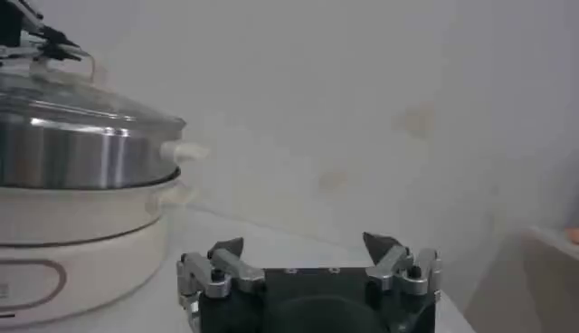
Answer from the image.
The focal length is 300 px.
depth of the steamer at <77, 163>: 27cm
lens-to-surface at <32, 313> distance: 29cm
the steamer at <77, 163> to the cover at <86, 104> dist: 6cm
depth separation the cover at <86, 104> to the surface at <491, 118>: 31cm
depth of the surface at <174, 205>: 34cm
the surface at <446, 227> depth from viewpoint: 64cm
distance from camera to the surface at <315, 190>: 64cm
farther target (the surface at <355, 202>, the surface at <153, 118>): the surface at <355, 202>
